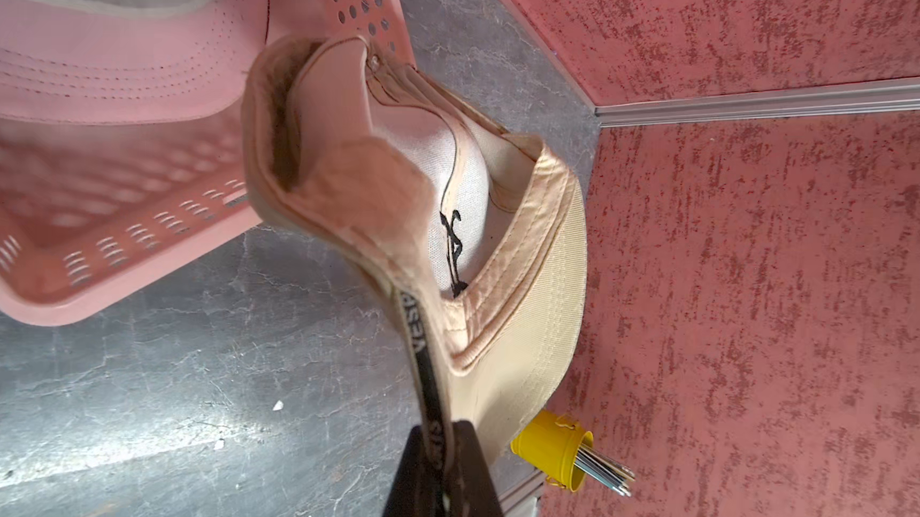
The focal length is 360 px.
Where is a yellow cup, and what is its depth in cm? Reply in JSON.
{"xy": [550, 440], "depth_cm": 61.6}
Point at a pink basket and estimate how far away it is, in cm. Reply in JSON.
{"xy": [72, 210], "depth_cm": 20.9}
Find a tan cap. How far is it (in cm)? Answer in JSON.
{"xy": [511, 350], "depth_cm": 18.6}
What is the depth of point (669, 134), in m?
0.725
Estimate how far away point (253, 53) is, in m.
0.231
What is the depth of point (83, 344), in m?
0.222
